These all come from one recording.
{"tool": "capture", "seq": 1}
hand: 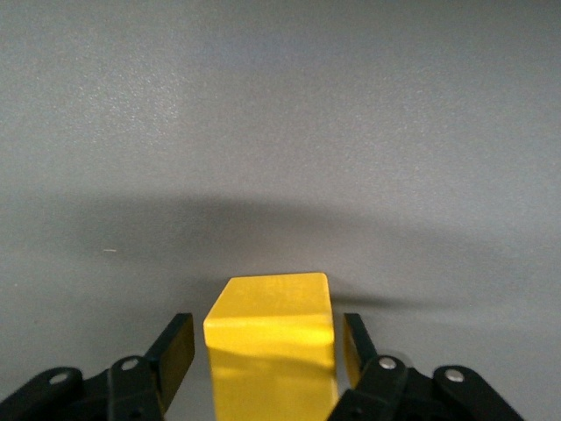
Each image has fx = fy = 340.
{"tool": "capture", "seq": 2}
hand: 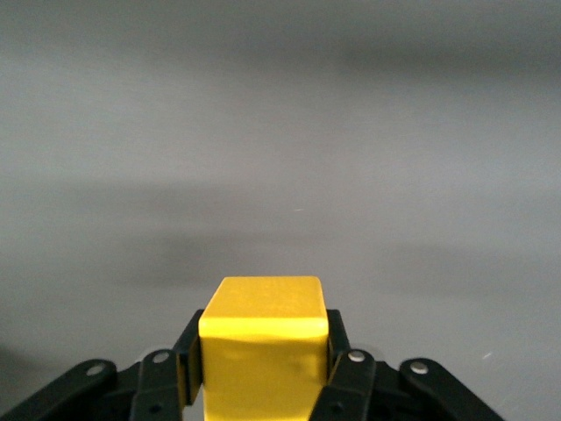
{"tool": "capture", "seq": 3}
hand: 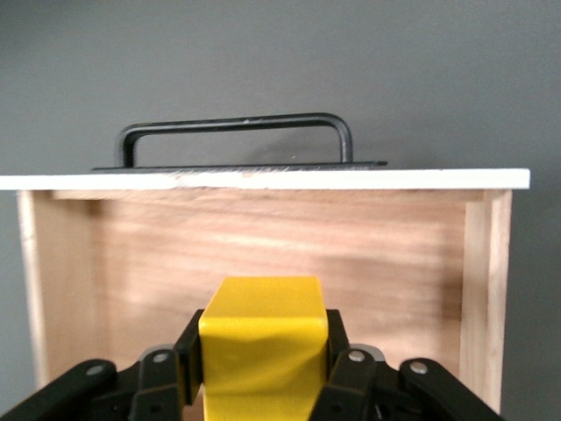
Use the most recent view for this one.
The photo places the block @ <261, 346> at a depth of 0.124 metres.
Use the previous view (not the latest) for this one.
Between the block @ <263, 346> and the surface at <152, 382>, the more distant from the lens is the block @ <263, 346>.
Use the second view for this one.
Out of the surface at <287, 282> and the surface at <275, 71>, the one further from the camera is the surface at <275, 71>.
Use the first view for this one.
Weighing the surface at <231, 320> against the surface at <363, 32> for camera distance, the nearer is the surface at <231, 320>.
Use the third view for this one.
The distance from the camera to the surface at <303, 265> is 0.247 metres.
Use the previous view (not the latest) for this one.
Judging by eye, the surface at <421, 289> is 0.383 metres from the camera.
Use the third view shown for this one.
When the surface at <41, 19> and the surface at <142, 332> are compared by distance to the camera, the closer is the surface at <142, 332>.
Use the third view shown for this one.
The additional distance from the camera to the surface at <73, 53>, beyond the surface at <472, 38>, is 0.091 metres.
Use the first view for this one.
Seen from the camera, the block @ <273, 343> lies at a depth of 0.122 metres.
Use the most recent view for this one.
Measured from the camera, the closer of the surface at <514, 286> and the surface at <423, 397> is the surface at <423, 397>.
